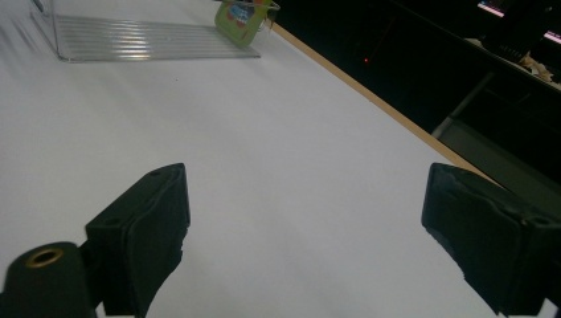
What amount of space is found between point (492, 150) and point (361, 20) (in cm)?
92.9

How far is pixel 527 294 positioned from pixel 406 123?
47.0 cm

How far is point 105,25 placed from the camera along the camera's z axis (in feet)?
1.070

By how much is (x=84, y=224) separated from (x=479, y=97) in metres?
1.681

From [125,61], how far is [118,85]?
4.6 cm

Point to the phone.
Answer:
(242, 12)

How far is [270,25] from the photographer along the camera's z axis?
404mm

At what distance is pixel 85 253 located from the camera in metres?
0.061

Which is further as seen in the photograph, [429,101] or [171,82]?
[429,101]

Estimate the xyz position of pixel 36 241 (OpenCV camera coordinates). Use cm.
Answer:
(-12.5, 4.3, 14.7)

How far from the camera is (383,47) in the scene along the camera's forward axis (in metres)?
1.836

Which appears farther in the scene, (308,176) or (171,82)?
(171,82)

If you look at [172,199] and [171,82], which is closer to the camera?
[172,199]

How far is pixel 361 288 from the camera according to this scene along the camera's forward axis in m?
0.198

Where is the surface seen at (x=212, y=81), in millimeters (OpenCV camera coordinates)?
(-76, -87, 325)

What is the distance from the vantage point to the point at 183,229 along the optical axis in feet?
0.277

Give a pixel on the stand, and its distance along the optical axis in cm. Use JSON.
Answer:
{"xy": [146, 40], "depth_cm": 33.7}

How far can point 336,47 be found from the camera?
1.492 meters

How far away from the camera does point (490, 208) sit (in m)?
0.069
